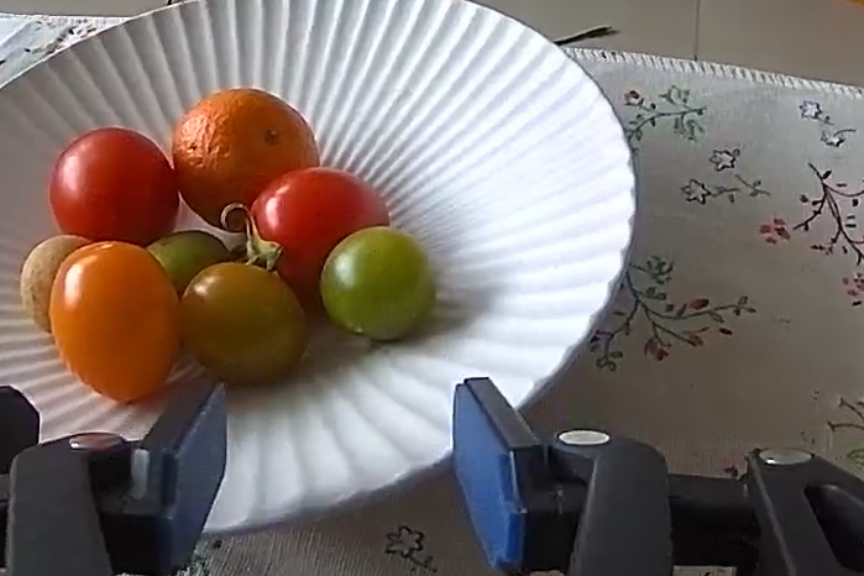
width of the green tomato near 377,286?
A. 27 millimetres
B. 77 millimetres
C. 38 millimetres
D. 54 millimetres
A.

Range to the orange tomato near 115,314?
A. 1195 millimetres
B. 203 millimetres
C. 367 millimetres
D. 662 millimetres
B.

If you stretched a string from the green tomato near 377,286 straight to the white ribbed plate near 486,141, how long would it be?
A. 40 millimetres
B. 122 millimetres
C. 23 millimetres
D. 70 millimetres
D.

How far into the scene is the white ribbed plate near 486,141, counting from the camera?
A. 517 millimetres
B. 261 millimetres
B.

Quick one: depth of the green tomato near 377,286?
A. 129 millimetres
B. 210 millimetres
B.

